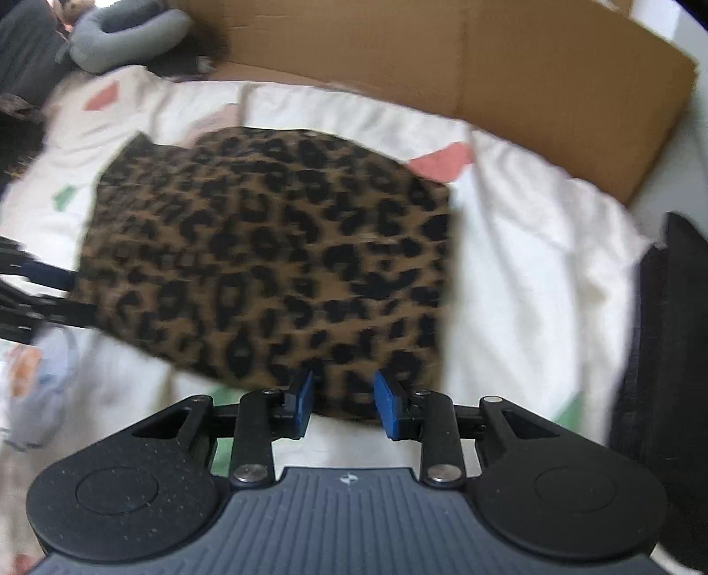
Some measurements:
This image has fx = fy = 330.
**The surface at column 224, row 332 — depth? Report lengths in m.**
approximately 0.171 meters

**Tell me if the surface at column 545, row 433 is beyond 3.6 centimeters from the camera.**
yes

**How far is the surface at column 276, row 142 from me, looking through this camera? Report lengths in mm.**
approximately 224 millimeters

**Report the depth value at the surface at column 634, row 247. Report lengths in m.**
approximately 0.225 meters

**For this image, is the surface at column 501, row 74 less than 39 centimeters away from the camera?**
yes

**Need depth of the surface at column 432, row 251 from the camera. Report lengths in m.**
approximately 0.201 meters

